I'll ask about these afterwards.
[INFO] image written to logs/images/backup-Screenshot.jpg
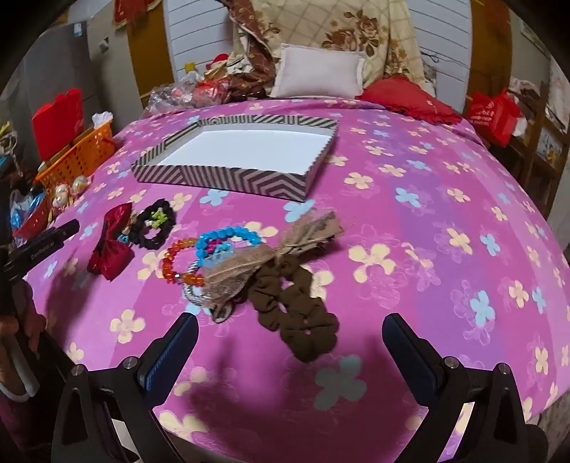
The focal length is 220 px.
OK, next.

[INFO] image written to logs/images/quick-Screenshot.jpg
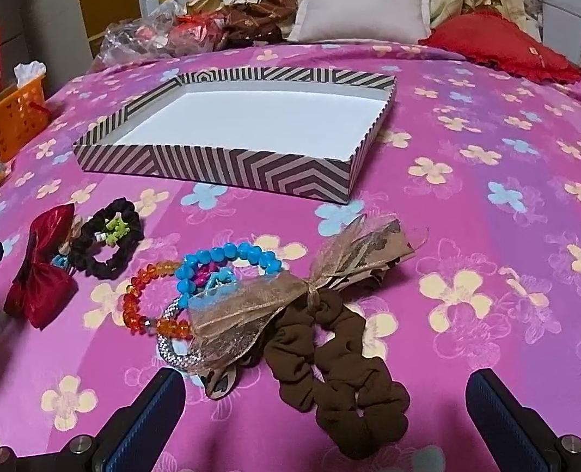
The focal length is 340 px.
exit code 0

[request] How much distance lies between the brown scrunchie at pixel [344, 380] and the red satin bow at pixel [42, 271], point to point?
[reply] 23.1 centimetres.
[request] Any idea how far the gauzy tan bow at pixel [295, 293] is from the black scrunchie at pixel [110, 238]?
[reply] 17.1 centimetres.
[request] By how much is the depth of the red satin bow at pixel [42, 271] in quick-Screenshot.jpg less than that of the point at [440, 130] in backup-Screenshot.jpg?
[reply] 26.1 centimetres.
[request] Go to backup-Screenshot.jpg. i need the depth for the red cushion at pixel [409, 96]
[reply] 54.3 centimetres.
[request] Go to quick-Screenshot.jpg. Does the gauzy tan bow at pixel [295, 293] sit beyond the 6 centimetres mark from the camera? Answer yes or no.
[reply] Yes.
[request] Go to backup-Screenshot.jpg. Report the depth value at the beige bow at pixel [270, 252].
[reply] 16.4 centimetres.
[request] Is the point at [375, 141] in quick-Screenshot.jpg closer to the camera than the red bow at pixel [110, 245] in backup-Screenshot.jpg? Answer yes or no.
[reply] No.
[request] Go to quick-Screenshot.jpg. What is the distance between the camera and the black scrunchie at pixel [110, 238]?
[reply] 24.0 centimetres.
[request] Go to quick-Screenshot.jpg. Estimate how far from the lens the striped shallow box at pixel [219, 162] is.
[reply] 25.8 centimetres.
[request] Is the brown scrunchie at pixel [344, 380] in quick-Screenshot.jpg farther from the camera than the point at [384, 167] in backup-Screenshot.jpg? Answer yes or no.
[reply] No.
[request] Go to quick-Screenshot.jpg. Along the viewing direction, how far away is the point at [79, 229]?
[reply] 24.2 centimetres.
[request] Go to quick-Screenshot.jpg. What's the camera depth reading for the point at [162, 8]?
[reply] 90.8 centimetres.
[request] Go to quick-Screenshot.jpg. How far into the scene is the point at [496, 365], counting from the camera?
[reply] 13.9 centimetres.
